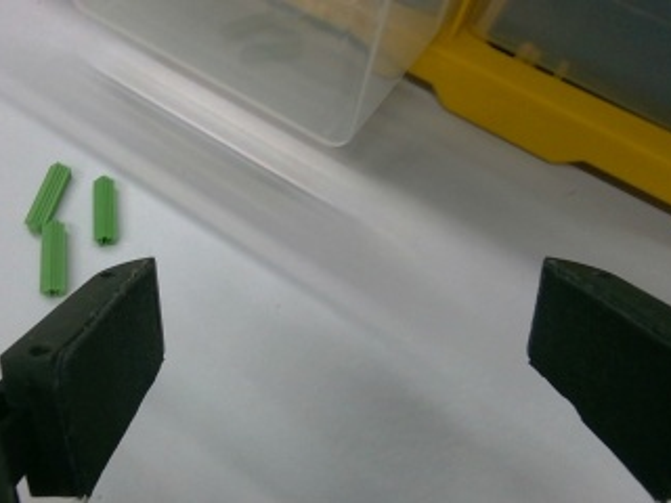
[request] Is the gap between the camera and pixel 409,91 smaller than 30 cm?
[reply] yes
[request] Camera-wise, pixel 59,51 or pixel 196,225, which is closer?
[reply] pixel 196,225
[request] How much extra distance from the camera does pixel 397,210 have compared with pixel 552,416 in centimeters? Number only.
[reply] 3
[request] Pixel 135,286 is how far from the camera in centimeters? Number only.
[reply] 8
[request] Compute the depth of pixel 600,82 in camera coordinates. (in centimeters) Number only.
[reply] 17
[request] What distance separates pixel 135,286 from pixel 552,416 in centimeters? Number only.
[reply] 12
